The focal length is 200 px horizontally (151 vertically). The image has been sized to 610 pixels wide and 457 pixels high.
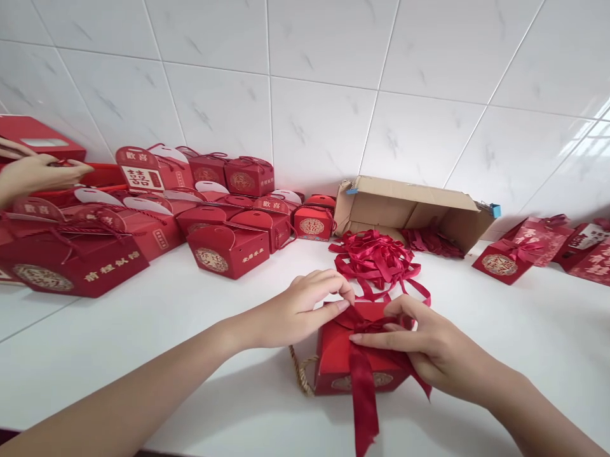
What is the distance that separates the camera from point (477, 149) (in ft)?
1.41

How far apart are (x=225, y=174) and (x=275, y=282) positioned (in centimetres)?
40.6

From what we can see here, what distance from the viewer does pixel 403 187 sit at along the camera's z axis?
17.93 inches

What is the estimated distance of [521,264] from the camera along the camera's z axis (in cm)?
34.0

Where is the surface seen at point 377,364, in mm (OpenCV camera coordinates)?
(66, 165, 173)

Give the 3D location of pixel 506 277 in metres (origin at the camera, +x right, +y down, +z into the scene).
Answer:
(0.465, 0.154, 0.377)

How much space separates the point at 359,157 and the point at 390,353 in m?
0.56

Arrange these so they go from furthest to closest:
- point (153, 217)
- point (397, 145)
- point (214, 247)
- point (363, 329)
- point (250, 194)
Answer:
point (250, 194)
point (397, 145)
point (153, 217)
point (214, 247)
point (363, 329)

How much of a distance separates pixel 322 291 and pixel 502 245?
0.48 m

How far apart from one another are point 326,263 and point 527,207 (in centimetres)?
63.7

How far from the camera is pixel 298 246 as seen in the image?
509 mm

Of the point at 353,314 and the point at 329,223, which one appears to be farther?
the point at 329,223

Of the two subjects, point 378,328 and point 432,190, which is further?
point 432,190

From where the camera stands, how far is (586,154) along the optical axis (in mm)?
361

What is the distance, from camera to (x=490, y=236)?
0.57 m

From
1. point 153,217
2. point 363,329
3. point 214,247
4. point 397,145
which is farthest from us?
point 397,145

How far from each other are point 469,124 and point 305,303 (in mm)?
614

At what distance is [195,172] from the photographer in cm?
60.8

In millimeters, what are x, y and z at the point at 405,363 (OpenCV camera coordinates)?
(91, 164, 168)

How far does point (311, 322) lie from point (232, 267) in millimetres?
233

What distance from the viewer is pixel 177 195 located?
0.54 meters

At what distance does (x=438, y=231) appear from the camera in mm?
545

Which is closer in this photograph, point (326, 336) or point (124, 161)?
point (326, 336)
